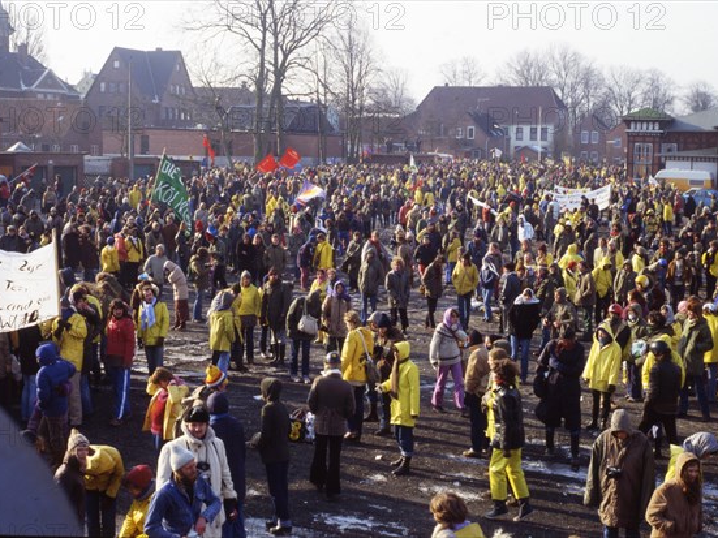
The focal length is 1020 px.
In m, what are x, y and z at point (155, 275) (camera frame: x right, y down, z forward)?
(-3.52, 0.11, 17.69)

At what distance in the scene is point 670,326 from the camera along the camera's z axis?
1244 cm

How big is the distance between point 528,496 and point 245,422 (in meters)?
3.92

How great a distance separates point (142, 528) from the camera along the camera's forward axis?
273 inches

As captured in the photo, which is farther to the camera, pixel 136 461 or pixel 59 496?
pixel 136 461

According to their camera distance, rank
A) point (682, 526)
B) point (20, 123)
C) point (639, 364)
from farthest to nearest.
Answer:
point (20, 123) → point (639, 364) → point (682, 526)

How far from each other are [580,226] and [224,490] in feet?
63.9

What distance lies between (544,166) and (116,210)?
169ft

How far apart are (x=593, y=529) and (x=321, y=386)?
2.77 m

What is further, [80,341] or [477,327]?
[477,327]

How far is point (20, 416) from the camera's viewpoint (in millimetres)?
11389

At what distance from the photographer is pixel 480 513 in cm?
942

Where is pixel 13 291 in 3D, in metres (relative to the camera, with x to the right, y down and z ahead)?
(-3.10, 0.20, 9.15)

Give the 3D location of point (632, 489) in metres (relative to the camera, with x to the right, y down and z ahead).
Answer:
(2.13, 1.71, 7.95)

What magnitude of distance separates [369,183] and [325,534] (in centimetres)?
3309

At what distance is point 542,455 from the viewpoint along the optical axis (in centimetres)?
1115

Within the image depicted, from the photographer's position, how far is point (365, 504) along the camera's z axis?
958 cm

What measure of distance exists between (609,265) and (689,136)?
46.2 m

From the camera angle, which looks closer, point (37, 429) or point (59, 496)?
point (59, 496)

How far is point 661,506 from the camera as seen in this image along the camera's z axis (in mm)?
7115

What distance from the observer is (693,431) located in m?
12.3

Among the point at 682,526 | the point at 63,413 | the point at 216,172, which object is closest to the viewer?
the point at 682,526

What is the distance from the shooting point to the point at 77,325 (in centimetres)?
1100
